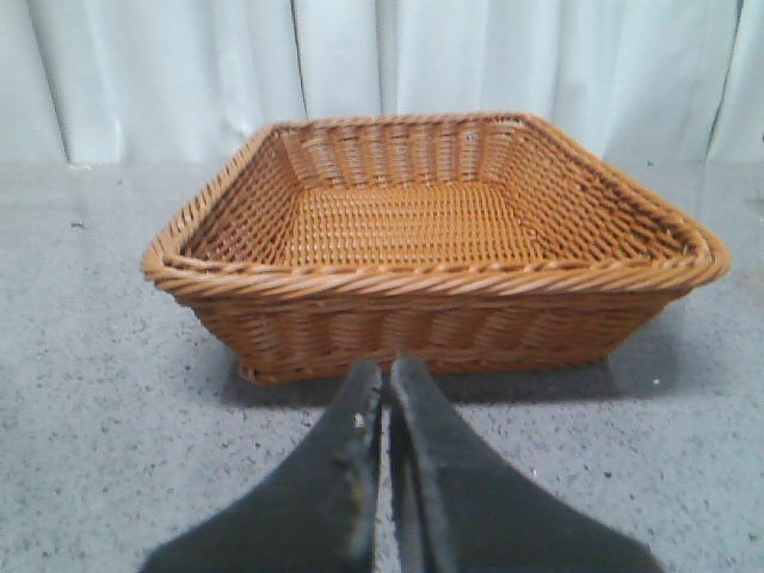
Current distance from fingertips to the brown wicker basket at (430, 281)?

0.108 m

